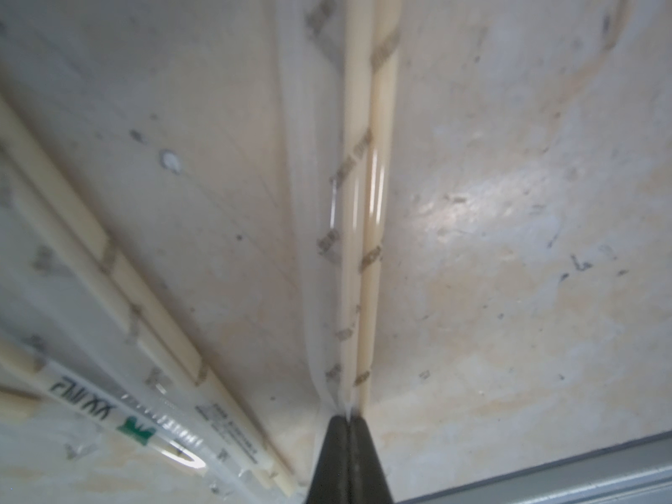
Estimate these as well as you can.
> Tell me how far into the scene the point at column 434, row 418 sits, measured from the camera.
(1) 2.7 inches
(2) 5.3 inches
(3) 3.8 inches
3
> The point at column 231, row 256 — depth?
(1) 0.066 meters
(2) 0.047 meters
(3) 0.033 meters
1
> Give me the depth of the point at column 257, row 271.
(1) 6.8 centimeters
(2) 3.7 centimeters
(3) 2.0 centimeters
1
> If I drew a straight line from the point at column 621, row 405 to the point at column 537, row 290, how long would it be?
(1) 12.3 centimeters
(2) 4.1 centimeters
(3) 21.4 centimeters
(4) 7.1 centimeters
4
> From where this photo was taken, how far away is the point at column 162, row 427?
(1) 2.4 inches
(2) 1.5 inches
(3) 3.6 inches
3
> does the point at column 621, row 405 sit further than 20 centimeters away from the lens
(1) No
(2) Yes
1
